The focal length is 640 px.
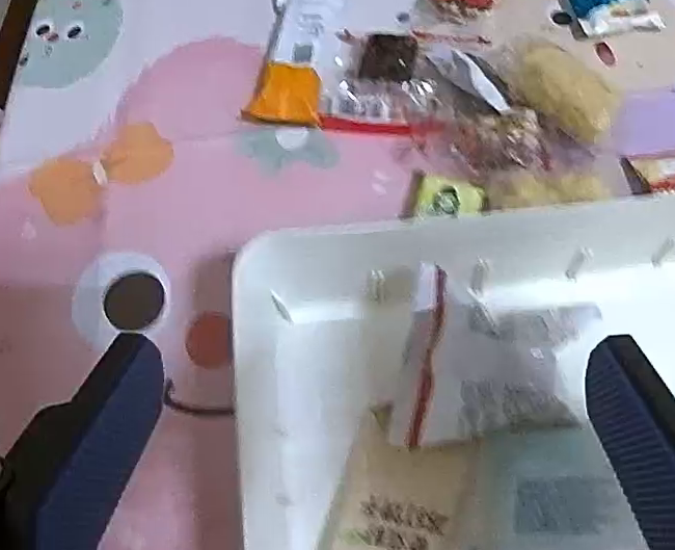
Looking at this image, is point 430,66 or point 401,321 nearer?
point 401,321

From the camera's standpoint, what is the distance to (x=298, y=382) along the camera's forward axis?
0.353 m

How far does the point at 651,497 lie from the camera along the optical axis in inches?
3.32

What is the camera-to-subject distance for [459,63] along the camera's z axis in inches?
15.56

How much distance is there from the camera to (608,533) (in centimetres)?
27.0

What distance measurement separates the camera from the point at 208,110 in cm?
42.9

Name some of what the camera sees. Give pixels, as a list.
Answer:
- white bin (258,407)

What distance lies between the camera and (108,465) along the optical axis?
0.306 ft

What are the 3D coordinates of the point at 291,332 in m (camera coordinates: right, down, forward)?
(-0.026, 0.033, 0.362)

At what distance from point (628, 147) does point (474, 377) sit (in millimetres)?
214

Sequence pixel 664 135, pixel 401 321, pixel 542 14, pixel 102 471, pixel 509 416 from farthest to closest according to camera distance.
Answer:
pixel 542 14 → pixel 664 135 → pixel 401 321 → pixel 509 416 → pixel 102 471

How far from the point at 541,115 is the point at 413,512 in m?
0.251

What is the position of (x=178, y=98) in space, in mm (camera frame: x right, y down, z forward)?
(-115, -123, 434)

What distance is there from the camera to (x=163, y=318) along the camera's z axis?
0.374 metres

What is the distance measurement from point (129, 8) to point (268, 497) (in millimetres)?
394

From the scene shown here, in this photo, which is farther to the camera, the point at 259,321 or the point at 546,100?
the point at 546,100

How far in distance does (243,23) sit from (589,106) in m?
0.263

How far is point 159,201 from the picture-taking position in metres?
0.404
